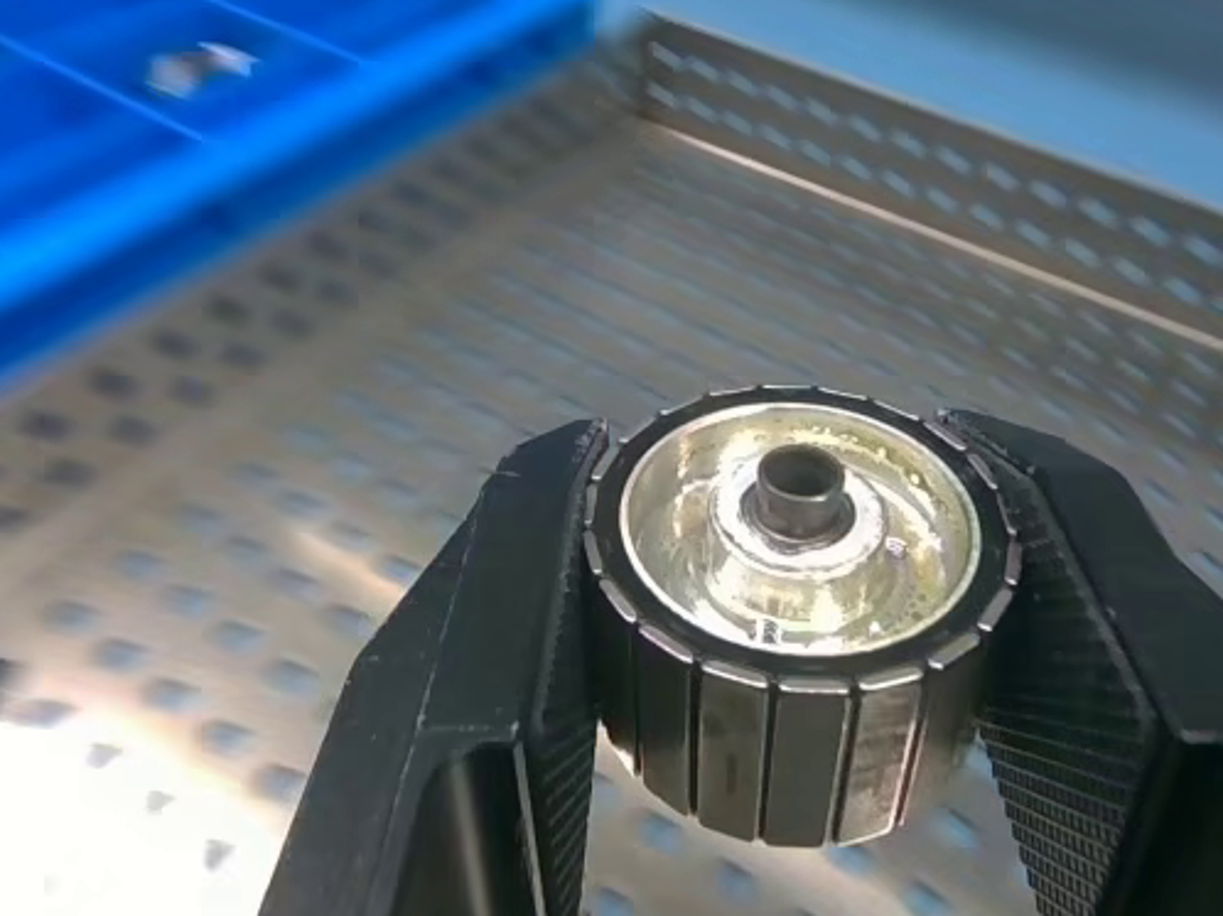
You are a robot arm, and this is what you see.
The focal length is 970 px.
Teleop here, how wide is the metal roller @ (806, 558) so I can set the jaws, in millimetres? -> 29 millimetres wide.
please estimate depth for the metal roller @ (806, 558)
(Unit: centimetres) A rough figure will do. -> Depth: 7 centimetres.
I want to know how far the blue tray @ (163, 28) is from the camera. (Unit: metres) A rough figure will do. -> 0.39 metres or so.
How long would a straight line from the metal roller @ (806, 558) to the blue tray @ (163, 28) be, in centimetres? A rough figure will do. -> Estimated: 41 centimetres.
